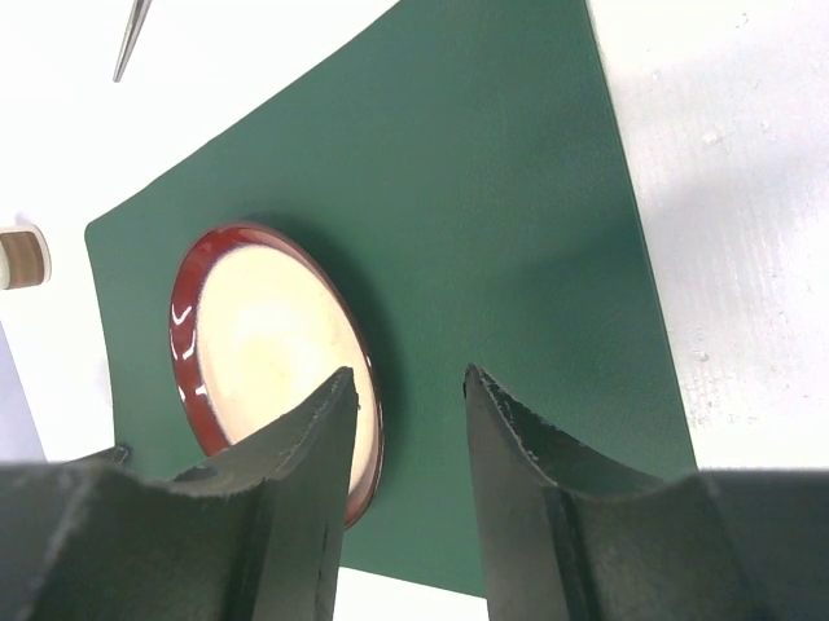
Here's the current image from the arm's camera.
axial distance tip to the plate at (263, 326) - 4.6 in
estimated depth of the placemat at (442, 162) - 9.0 in
the plate lateral displacement from the gripper axis - Left by 3.7 in
L/R offset from the jaws to the placemat - Right by 0.5 in
